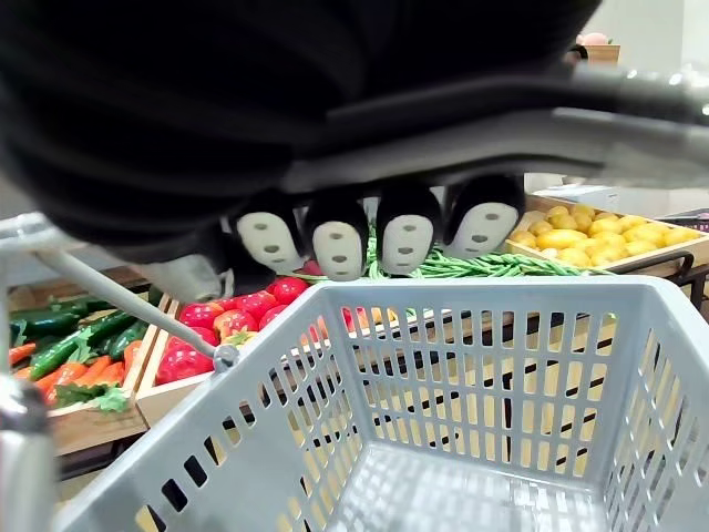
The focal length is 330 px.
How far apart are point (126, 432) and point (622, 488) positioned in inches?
21.15

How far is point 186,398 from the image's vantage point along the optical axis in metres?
0.202

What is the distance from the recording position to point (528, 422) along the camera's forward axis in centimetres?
47.4

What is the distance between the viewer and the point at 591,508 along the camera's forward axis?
10.81 inches

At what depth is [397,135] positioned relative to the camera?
0.062 m

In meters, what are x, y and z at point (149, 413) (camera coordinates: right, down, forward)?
(-0.261, 0.179, 0.444)

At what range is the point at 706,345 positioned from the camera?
151mm

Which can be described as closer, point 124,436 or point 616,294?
point 616,294

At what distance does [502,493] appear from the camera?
11.98 inches

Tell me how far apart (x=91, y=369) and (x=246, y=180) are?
704 millimetres

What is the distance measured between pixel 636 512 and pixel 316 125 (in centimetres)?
30.6

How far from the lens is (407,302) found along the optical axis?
299 mm

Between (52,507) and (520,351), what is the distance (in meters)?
0.287

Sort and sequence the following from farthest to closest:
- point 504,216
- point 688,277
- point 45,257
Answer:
1. point 688,277
2. point 45,257
3. point 504,216

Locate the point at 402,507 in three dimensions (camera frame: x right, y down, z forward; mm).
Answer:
(52, 209, 306)

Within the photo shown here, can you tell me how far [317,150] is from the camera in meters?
0.065

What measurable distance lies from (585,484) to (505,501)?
0.225ft

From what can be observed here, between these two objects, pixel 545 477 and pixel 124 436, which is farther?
pixel 124 436

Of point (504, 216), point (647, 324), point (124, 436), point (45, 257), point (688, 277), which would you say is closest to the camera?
point (504, 216)

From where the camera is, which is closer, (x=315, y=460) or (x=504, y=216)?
(x=504, y=216)

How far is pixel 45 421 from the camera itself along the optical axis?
0.284 feet

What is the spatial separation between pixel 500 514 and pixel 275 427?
0.215 metres

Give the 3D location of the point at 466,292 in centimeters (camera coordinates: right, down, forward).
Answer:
(9.9, 1.1, 27.3)
